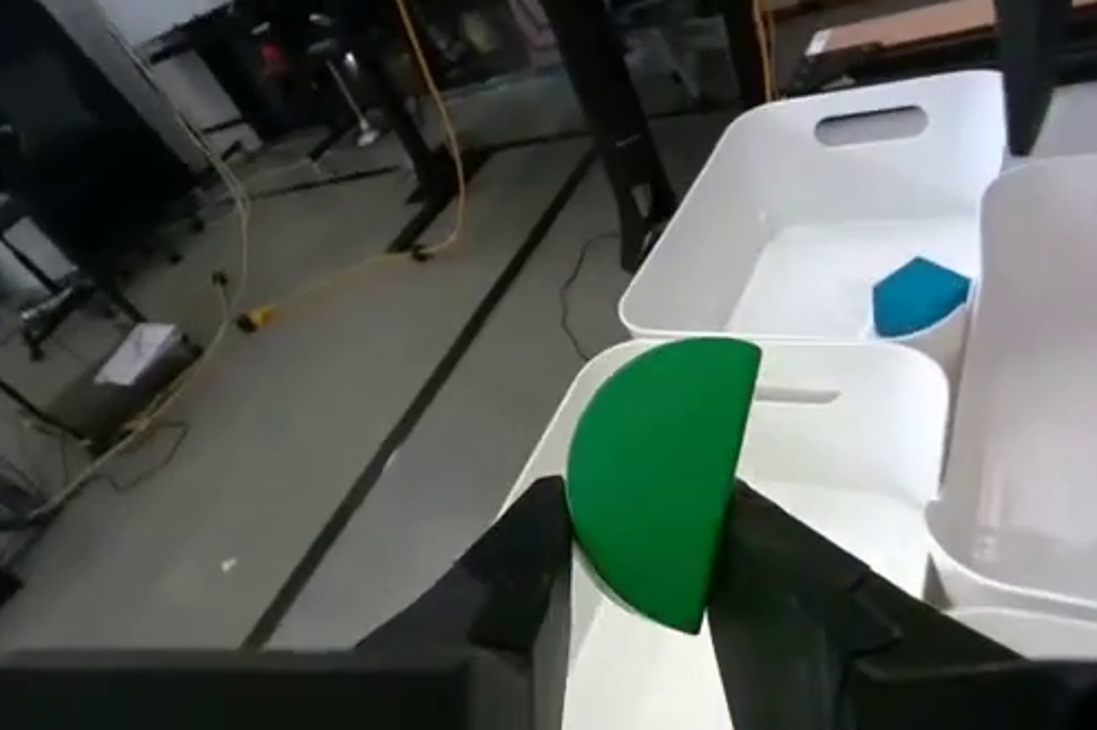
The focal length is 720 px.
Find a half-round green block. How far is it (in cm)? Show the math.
Location: (664, 478)
Opposite edges: (622, 603), (678, 342)
Size in the image = √((678 − 622)² + (603 − 342)²) = 267 px
Real size ≈ 3.6 cm
Depth = focal length × real size / size in the image = 720 × 3.6 / 267 = 9.7 cm
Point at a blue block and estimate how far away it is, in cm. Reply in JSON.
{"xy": [918, 293], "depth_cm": 32.8}
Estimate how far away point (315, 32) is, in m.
2.460
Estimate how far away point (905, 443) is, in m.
0.266
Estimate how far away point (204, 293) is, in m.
3.458
